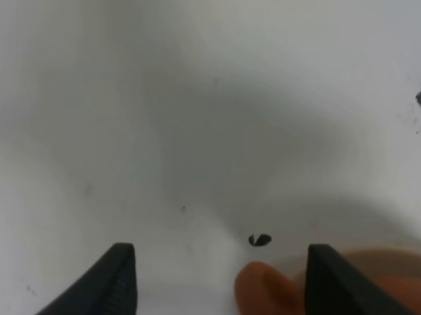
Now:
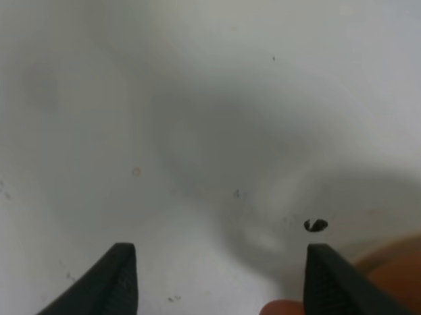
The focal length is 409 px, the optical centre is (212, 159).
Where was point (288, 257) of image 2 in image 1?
[233, 270]
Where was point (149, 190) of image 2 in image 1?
[102, 206]
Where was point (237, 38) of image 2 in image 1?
[184, 61]
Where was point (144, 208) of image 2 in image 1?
[98, 223]
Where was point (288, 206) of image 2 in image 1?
[233, 221]
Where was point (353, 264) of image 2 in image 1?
[295, 277]
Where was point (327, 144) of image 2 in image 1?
[270, 162]
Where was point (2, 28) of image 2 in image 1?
out of view
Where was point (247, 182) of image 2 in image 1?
[194, 198]
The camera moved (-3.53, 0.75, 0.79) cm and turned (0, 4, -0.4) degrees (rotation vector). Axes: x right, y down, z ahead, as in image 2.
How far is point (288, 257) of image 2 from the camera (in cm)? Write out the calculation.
Match in image 1: (233, 270)
Lens distortion: small
Without the rotation = (233, 270) rotated by (0, -4, 0.4) degrees = (204, 270)
Shift in x = 204 − 288 = -84 px
Pixels from centre = 204 − 212 = -8 px
Depth = (focal length × move right − pixels from centre × move ahead) ÷ shift = (409 × (-3.53) − (-8) × 0.79) ÷ (-84) = (-1443.77 − (-6.32)) ÷ (-84) = -1437.45 ÷ (-84) = 17.1 cm
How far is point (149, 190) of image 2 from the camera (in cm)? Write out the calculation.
Match in image 1: (102, 206)
Lens distortion: small
Without the rotation = (102, 206) rotated by (0, -4, 0.4) degrees = (70, 206)
Shift in x = 70 − 149 = -79 px
Pixels from centre = 70 − 212 = -142 px
Depth = (focal length × move right − pixels from centre × move ahead) ÷ shift = (409 × (-3.53) − (-142) × 0.79) ÷ (-79) = (-1443.77 − (-112.18)) ÷ (-79) = -1331.59 ÷ (-79) = 16.9 cm
